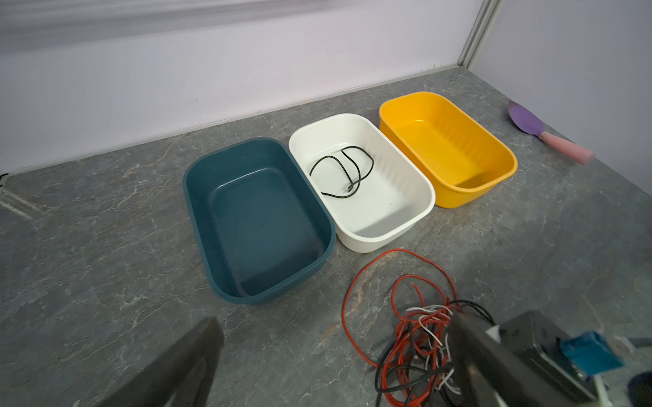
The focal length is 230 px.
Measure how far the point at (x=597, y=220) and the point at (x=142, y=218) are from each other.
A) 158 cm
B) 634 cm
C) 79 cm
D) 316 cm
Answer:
C) 79 cm
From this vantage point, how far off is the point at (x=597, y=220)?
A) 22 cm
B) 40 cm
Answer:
B) 40 cm
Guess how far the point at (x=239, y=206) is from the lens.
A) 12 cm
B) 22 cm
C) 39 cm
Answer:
C) 39 cm
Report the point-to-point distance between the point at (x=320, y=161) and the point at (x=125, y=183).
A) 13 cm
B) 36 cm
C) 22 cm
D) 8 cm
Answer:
B) 36 cm
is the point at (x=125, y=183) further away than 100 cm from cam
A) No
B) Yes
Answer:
A) No
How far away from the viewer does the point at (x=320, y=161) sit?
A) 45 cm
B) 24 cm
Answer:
A) 45 cm
